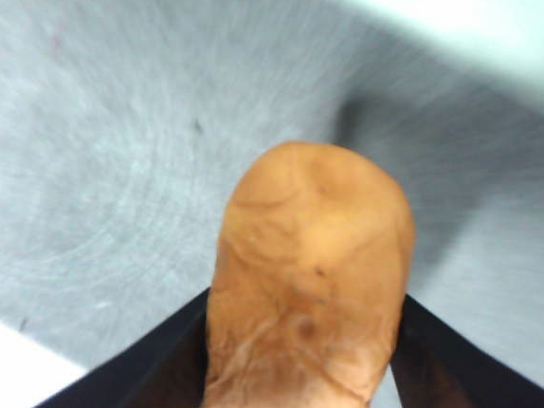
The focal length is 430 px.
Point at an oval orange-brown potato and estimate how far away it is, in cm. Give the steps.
Pixel: (316, 239)
Edge pixels: (213, 277), (400, 308)
Apparent span = √((400 - 213)² + (308 - 277)²) = 190 px
Actual span ≈ 4.4 cm
Distance = focal length × actual span / apparent span = 430 × 4.4 / 190 = 10.0 cm
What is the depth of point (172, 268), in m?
0.19
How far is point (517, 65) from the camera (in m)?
0.14
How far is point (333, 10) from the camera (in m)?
0.15
